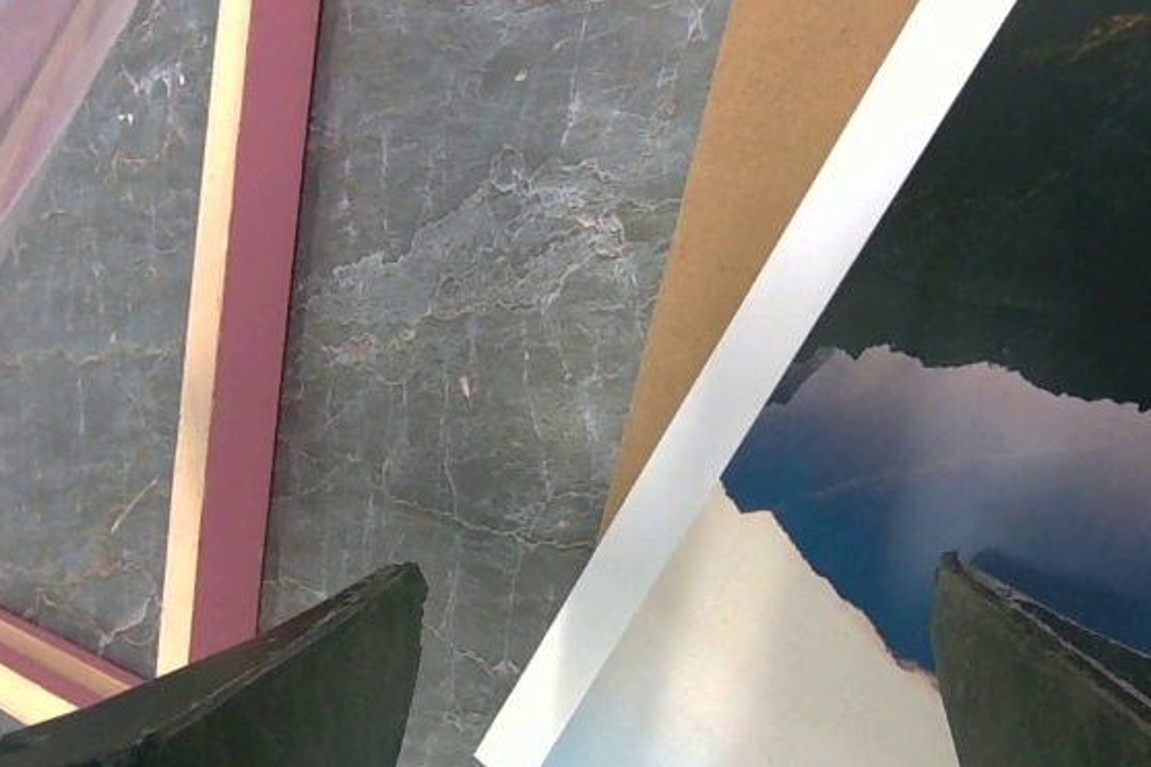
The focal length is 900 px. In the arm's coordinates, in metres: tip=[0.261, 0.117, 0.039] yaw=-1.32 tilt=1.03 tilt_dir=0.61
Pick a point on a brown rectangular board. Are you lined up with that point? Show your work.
Brown rectangular board: pixel (813, 32)
Going straight down, the gripper lands at: (749, 571)
Offset right in the picture ~ 0.015 m
Offset up in the picture ~ 0.103 m
Picture right, in the arm's axes = (cos(yaw), sin(yaw)) = (cos(-1.32), sin(-1.32)) = (0.248, -0.969)
Picture up, in the arm's axes = (-sin(yaw), cos(yaw)) = (0.969, 0.248)
Move = offset right * picture right + offset up * picture up = 0.015 * (0.248, -0.969) + 0.103 * (0.969, 0.248) = (0.104, 0.011) m
Target = tip + move = (0.261, 0.117) + (0.104, 0.011) = (0.365, 0.128) m
Distance to move = sqrt(0.104**2 + 0.011**2) = 0.105 m
Lined up (within 0.02 m)? 0.105 >= 0.02, so no
